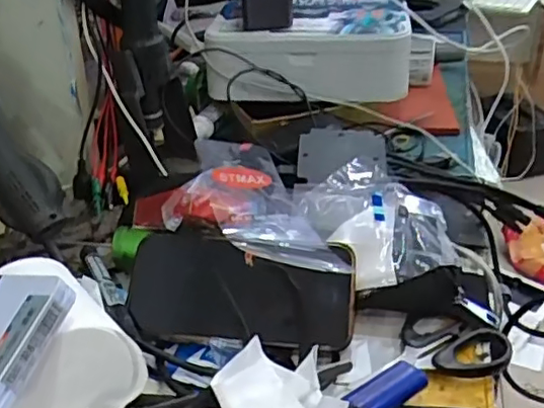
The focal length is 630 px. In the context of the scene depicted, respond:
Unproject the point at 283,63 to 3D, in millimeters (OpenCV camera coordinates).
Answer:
(12, -152, 679)

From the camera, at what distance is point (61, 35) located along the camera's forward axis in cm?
54.1

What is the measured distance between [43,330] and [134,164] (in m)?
0.31

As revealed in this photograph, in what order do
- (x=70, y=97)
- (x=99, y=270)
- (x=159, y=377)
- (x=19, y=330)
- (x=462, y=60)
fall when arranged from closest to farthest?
(x=19, y=330) → (x=159, y=377) → (x=99, y=270) → (x=70, y=97) → (x=462, y=60)

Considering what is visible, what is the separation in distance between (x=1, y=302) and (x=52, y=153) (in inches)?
11.19

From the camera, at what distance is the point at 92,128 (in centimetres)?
60.9

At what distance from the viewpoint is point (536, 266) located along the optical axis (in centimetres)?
174.2

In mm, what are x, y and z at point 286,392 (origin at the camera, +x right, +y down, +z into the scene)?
(8, 114, 382)

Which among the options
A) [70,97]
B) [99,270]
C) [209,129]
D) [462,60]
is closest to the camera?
[99,270]

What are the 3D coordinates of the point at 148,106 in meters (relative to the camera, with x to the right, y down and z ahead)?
(-0.123, -0.097, 0.616)

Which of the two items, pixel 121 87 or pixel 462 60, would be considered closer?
pixel 121 87

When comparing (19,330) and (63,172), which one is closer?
(19,330)

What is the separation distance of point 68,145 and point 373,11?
36.6 cm

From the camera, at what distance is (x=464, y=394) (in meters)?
0.41

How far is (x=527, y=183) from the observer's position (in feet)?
6.86

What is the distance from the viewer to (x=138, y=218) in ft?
1.69

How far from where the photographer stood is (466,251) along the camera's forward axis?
0.53m

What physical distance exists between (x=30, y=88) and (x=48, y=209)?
16.4cm

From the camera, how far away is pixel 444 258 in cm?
46.9

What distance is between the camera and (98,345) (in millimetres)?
355

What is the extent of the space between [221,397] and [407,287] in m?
0.17

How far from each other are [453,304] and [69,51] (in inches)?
15.20

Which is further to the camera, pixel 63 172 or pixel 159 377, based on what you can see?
pixel 63 172
